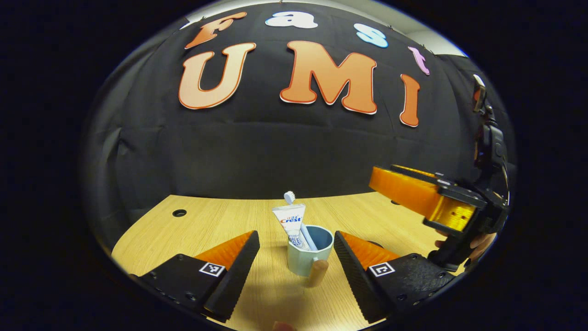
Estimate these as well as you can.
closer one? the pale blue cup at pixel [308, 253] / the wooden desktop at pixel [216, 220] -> the pale blue cup
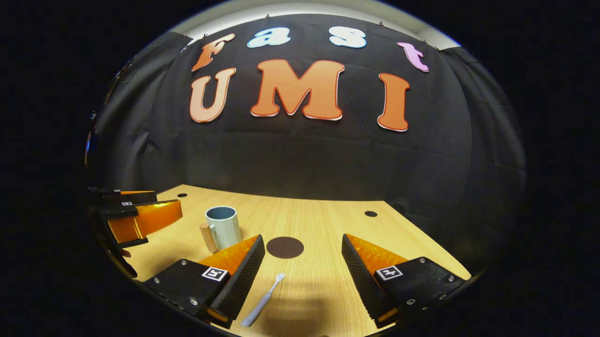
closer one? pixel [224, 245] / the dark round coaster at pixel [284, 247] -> pixel [224, 245]
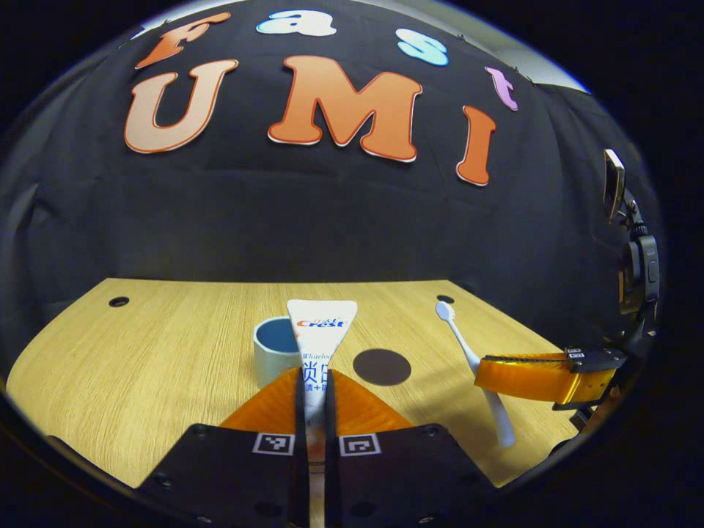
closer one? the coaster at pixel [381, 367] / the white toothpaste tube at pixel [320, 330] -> the white toothpaste tube
